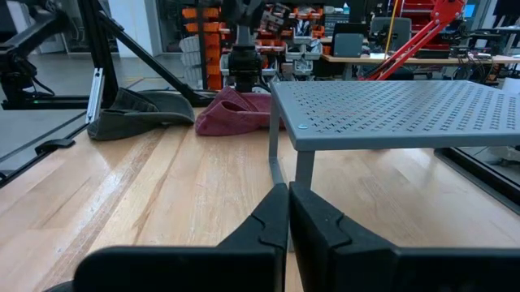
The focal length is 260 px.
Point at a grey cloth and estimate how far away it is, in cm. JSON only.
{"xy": [145, 118], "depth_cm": 57.6}
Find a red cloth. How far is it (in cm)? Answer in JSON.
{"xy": [236, 114], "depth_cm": 55.8}
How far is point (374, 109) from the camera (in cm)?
29.0
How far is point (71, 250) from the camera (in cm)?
29.1
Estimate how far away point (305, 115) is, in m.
0.27
